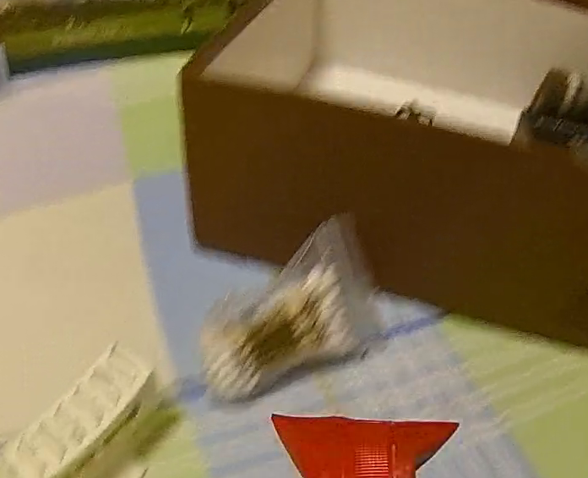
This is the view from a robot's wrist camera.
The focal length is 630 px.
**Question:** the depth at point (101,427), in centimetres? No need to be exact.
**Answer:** Estimated at 25 centimetres.

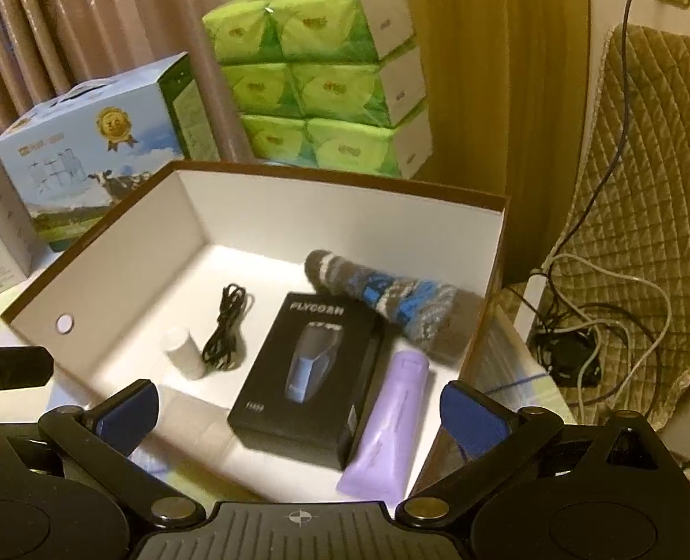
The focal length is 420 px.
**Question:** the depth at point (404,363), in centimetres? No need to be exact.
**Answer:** Estimated at 31 centimetres.

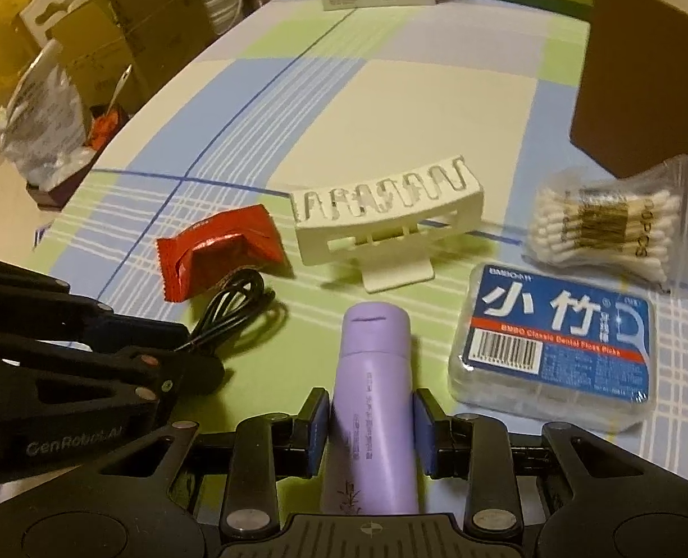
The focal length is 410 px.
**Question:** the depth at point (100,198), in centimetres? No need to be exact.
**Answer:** Estimated at 30 centimetres.

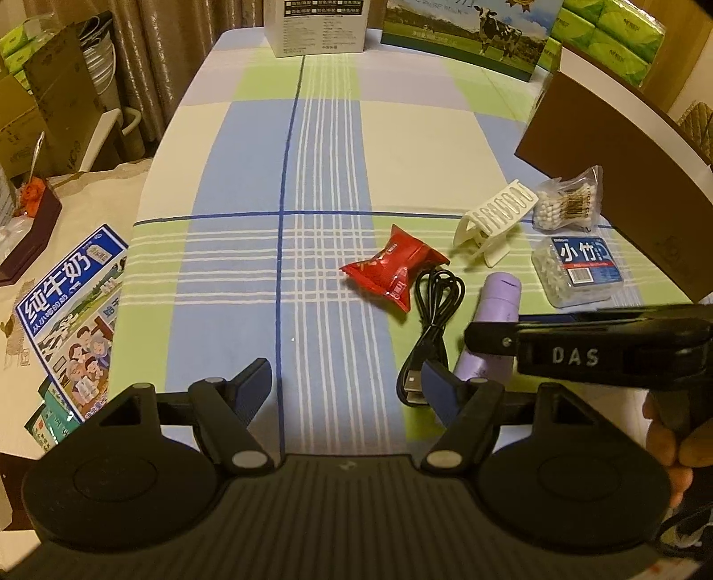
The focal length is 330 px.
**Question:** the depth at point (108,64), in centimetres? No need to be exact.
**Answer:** Estimated at 78 centimetres.

